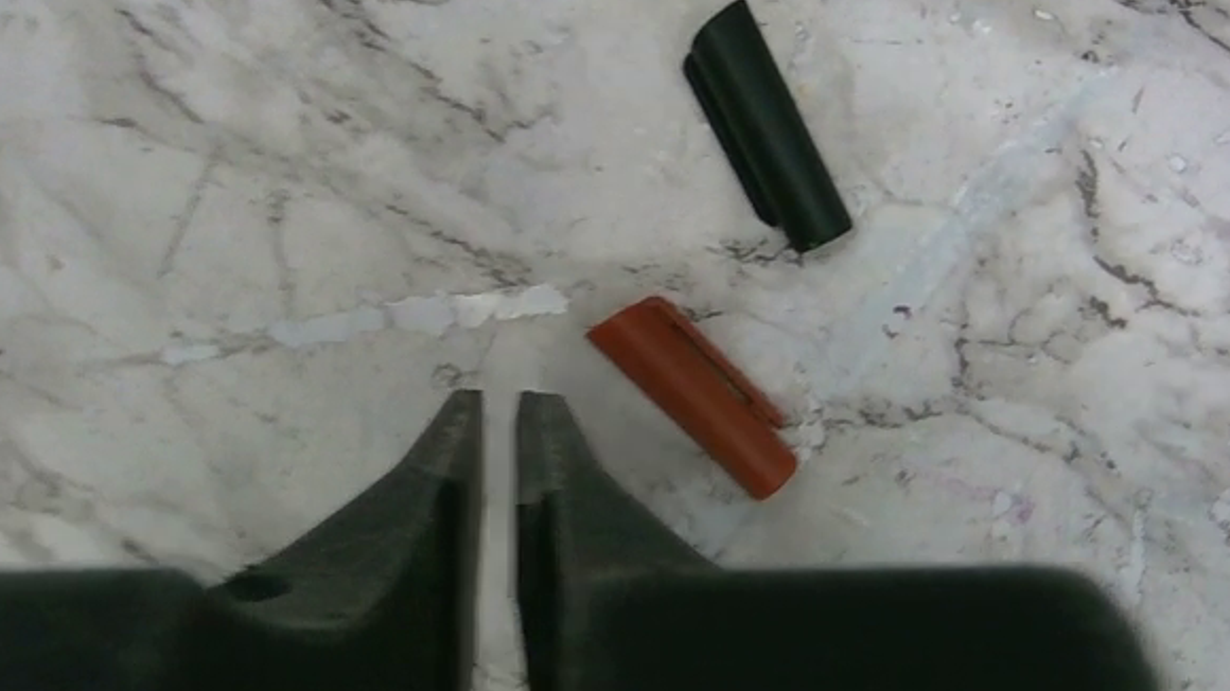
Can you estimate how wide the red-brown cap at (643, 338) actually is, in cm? approx. 1.4 centimetres
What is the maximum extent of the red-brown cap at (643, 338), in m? approx. 0.041 metres
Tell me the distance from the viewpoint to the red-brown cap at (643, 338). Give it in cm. approx. 16.1 centimetres
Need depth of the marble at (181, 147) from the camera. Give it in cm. approx. 18.9 centimetres
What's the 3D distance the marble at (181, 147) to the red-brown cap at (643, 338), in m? approx. 0.103 metres
